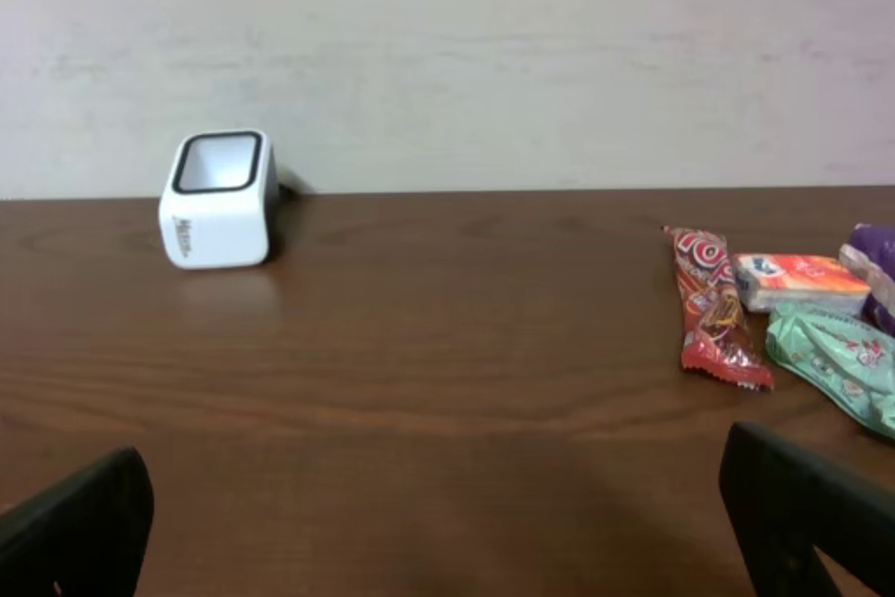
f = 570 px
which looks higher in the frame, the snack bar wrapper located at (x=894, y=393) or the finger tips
In the frame, the snack bar wrapper located at (x=894, y=393) appears higher than the finger tips.
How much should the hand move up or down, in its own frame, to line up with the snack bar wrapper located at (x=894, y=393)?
Move 10.4 centimeters down.
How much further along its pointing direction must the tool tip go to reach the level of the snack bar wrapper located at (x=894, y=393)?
The snack bar wrapper located at (x=894, y=393): 17.1 centimeters.
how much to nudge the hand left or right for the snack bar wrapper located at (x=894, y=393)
Roughly 24.5 centimeters right.
